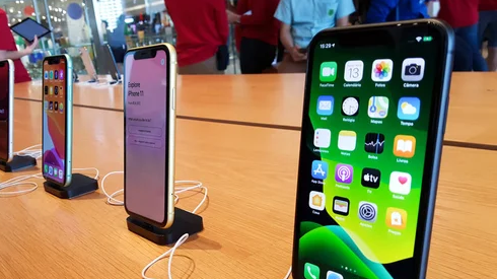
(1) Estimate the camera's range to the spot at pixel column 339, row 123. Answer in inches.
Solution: 22.2 in.
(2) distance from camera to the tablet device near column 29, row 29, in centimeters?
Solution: 280.9 cm.
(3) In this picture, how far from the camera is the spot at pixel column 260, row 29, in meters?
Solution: 2.348 m.
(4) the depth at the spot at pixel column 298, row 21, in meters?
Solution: 2.103 m.
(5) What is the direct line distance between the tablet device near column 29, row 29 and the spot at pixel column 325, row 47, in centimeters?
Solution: 245.2 cm.
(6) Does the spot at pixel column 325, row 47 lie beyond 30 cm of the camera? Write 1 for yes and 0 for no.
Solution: 1
